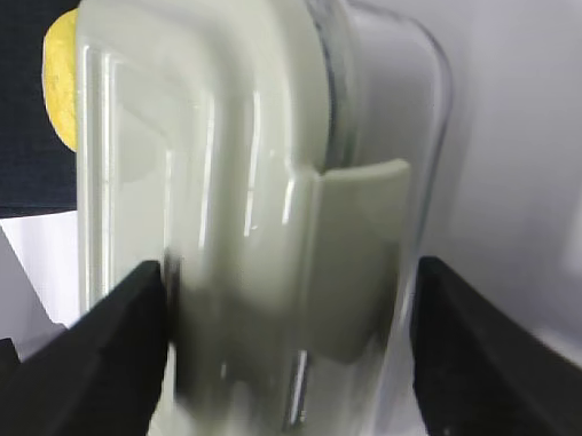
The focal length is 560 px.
<question>Where along the depth axis is the lunch box at pixel (221,155), counting from the camera? No need to be exact.</question>
<answer>9 centimetres</answer>
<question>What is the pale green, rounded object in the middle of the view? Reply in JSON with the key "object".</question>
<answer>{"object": "lunch box"}</answer>
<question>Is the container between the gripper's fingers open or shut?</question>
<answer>It looks shut, with its lid on.</answer>
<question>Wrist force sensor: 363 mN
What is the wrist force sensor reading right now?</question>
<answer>363 mN</answer>
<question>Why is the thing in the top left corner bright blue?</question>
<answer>It's yellow, not blue.</answer>
<question>pixel (44,403) or pixel (203,261) nearer to camera</question>
<answer>pixel (44,403)</answer>
